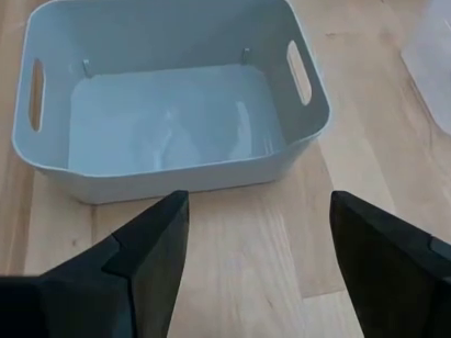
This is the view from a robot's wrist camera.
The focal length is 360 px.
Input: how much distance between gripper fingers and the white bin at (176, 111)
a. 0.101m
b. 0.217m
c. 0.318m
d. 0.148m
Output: b
